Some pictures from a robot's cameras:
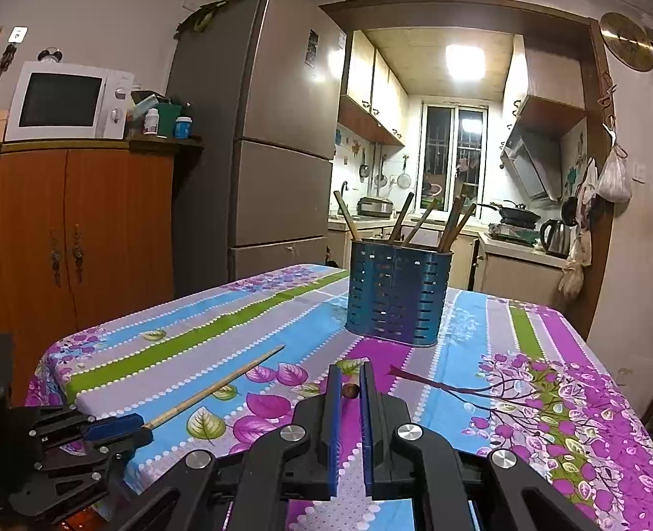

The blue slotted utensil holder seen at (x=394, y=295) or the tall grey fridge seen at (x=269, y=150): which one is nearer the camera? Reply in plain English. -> The blue slotted utensil holder is nearer.
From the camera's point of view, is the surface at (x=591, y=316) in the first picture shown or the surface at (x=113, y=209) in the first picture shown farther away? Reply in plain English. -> The surface at (x=591, y=316) in the first picture shown, by depth.
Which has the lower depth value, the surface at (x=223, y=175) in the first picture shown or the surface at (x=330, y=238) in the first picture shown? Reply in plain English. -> Looks like the surface at (x=223, y=175) in the first picture shown.
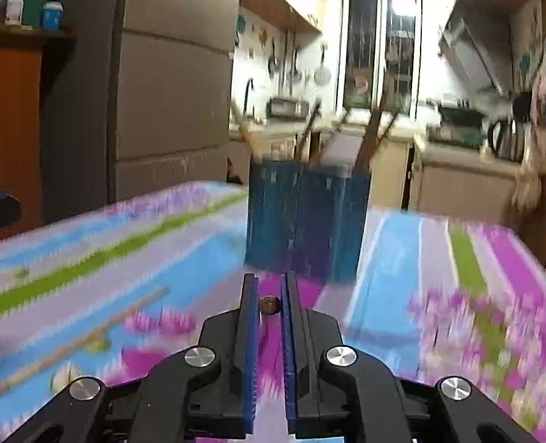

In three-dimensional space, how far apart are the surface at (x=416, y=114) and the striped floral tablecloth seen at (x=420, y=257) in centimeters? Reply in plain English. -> Somewhere around 312.3cm.
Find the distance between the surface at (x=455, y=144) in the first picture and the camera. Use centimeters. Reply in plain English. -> I'd estimate 318.2cm.
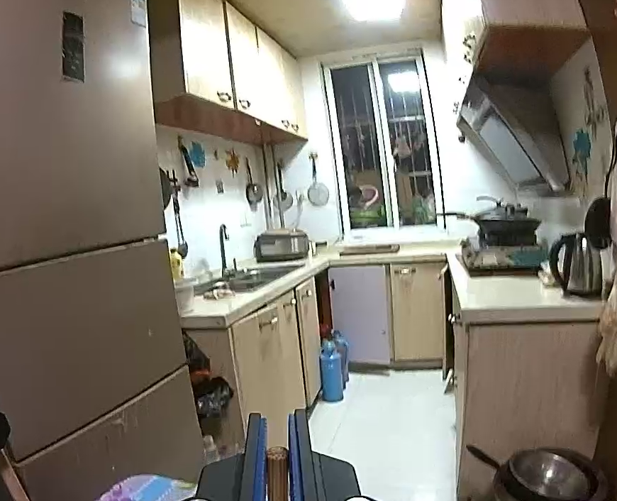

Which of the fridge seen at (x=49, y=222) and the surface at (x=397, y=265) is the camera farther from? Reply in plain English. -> The surface at (x=397, y=265) is farther.
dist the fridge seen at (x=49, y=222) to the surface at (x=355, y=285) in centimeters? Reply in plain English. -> Around 224.5cm, point to point.
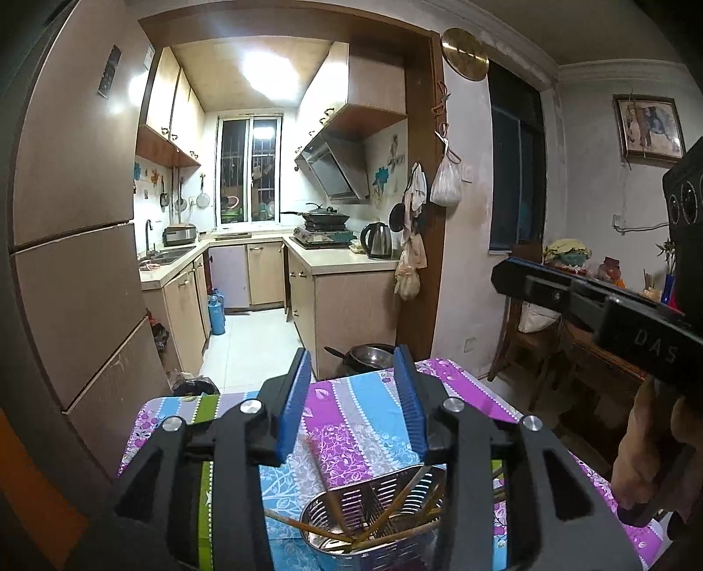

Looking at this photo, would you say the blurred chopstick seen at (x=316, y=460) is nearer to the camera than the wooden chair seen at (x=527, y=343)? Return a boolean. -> true
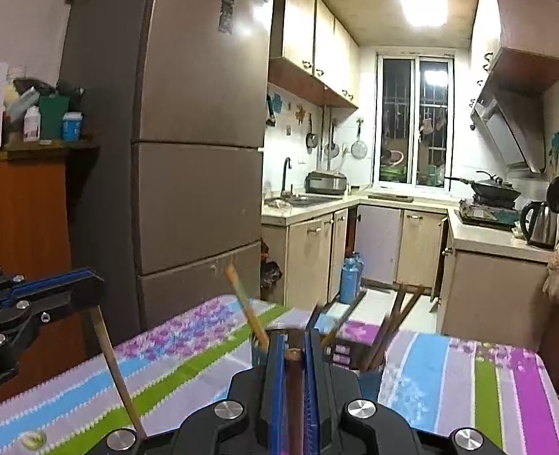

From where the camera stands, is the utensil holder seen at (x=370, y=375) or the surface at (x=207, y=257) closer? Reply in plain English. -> The utensil holder seen at (x=370, y=375) is closer to the camera.
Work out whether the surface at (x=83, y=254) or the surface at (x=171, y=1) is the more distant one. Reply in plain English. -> The surface at (x=83, y=254) sits farther back.
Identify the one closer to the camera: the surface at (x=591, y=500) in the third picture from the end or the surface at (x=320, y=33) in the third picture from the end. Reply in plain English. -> It looks like the surface at (x=591, y=500) in the third picture from the end is nearer.
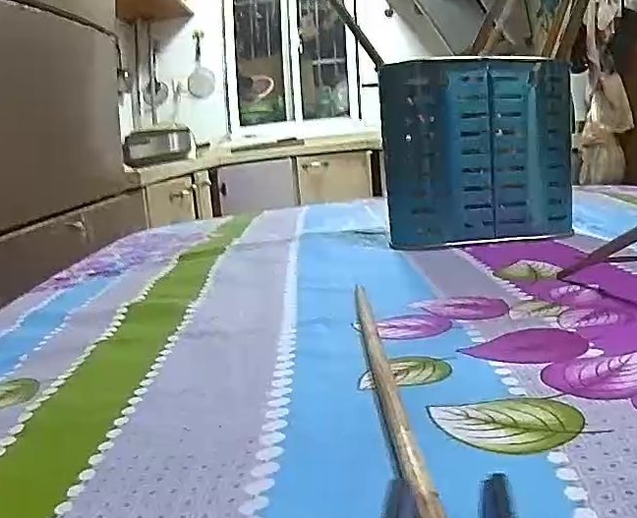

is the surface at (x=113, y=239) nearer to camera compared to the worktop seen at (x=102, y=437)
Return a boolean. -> false
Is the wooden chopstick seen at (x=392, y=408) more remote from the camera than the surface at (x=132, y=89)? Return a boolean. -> false
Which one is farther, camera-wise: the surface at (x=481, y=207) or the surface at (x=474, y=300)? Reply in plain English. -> The surface at (x=481, y=207) is further away.
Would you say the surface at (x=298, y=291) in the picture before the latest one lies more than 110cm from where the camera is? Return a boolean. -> true
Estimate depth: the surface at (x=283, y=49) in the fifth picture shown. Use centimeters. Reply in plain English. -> About 179.2cm from the camera.
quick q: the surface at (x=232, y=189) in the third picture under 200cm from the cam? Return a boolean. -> false
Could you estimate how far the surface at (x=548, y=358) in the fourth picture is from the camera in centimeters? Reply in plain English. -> Estimated at 122.5cm.
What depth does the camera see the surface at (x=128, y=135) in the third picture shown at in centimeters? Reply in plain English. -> About 94.9cm from the camera.
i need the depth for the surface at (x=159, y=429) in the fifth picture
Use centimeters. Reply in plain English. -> Close to 38.0cm.
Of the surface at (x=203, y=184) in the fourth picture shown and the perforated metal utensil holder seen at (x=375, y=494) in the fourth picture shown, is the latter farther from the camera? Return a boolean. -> false
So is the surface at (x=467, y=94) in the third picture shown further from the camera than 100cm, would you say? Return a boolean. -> true
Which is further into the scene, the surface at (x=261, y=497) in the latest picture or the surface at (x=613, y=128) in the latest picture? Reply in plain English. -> It's the surface at (x=613, y=128) in the latest picture.
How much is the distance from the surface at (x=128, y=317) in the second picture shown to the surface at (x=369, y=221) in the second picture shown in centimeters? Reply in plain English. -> Roughly 49.9cm.
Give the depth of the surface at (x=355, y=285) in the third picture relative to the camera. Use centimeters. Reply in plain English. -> About 281.1cm from the camera.
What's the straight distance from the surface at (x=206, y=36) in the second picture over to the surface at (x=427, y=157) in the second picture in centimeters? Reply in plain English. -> 102.7cm or so.
